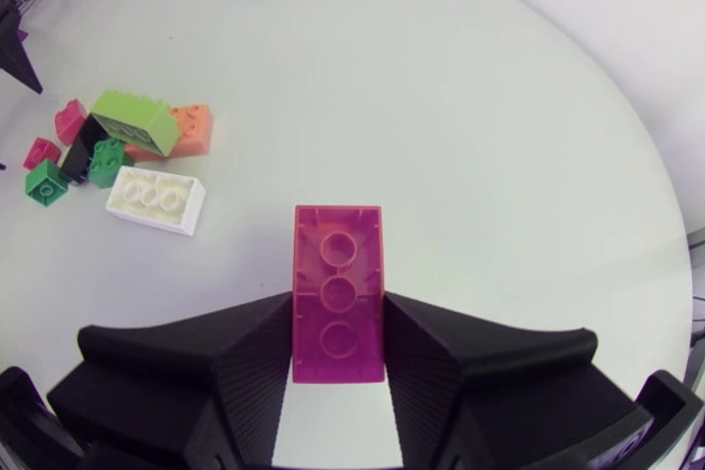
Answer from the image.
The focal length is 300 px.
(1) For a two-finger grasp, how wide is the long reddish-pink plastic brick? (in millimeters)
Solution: 34
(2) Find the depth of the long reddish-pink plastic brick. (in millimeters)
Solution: 109
